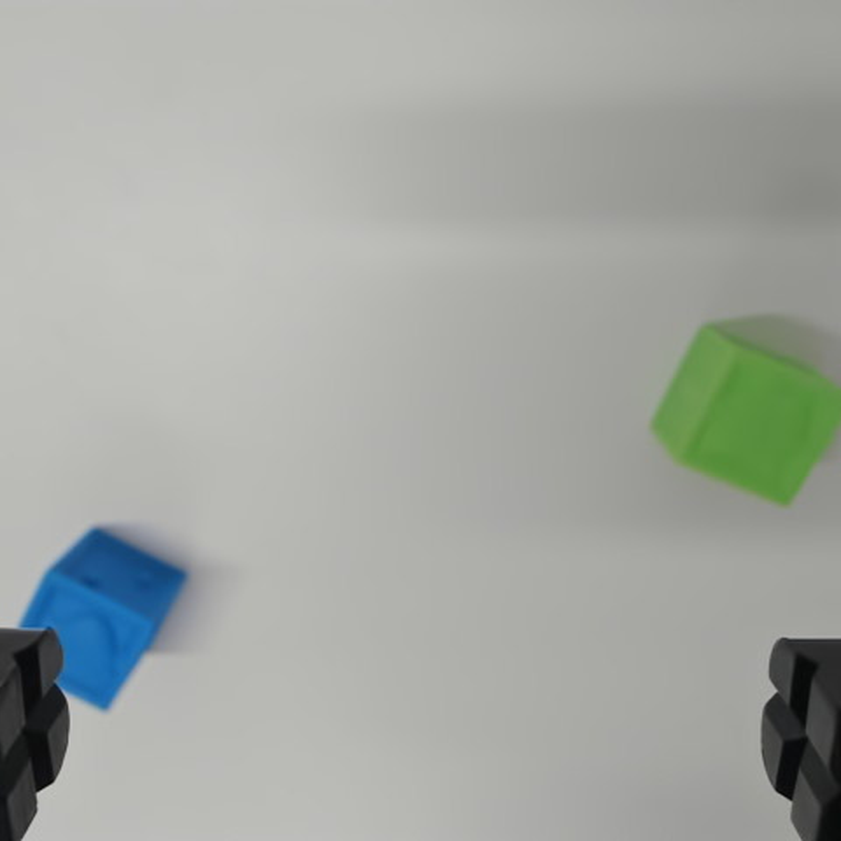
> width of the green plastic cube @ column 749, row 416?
2.8 inches.
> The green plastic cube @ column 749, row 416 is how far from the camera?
14.7 inches.
